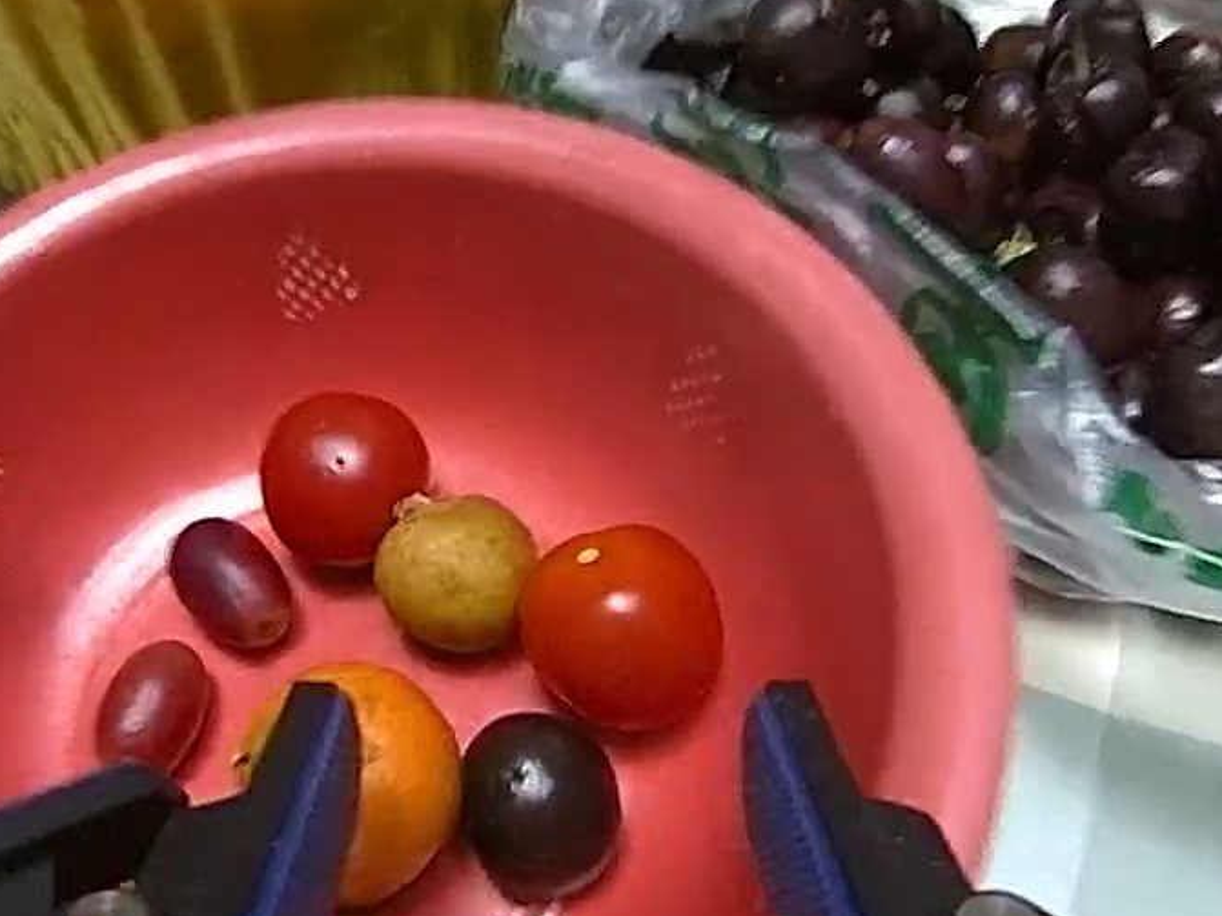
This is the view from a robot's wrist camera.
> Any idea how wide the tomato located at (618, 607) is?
3.0 centimetres
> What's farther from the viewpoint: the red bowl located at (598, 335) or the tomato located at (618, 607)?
The red bowl
